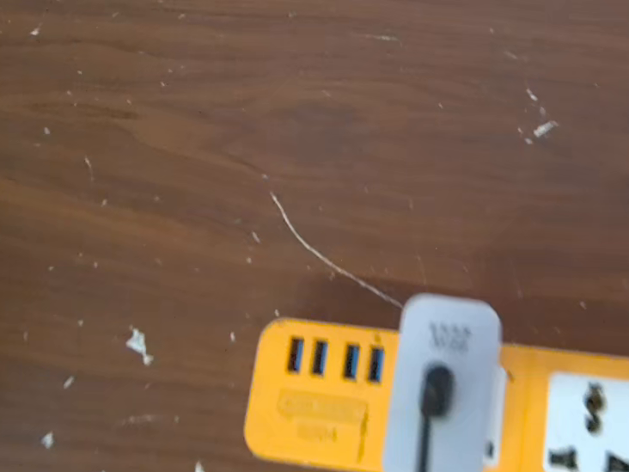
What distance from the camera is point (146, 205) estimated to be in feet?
0.99

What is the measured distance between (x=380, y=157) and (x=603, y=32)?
0.386 feet

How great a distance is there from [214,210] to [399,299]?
99mm

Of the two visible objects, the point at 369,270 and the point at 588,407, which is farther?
the point at 369,270

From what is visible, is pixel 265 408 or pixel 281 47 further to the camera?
pixel 281 47

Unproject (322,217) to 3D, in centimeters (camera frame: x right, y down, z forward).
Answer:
(0.7, -0.7, 27.3)

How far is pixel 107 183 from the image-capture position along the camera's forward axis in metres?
0.31

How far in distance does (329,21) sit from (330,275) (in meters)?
0.12

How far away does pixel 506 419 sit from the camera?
19.3 cm

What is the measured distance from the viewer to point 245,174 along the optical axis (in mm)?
292

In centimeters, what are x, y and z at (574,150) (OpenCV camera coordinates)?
(11.7, -3.6, 24.5)

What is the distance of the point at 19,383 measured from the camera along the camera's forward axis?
0.966 ft

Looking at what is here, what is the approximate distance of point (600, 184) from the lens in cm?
23.7

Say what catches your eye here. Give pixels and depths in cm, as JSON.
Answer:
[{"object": "white charger", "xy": [445, 401], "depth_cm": 15.2}, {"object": "orange power strip", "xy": [314, 443], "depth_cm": 21.3}]

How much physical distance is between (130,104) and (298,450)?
7.56 inches

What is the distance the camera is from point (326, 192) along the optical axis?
0.28 metres

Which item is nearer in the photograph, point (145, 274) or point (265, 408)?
point (265, 408)

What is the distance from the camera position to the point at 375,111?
0.28 meters
